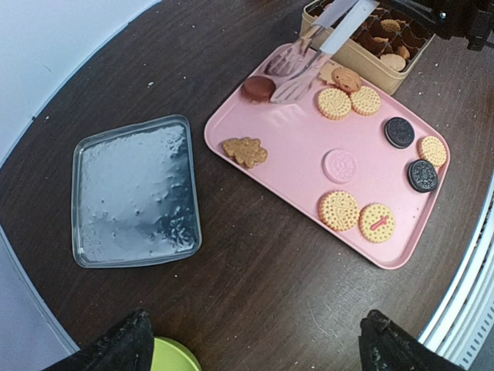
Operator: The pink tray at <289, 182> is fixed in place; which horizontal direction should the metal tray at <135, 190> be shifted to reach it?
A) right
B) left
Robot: A)
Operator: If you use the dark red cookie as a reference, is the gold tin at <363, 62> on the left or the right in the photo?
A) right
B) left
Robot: A)
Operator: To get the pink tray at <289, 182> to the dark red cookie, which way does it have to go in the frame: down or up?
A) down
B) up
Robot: B)
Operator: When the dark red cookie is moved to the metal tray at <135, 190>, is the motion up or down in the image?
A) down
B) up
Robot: A)
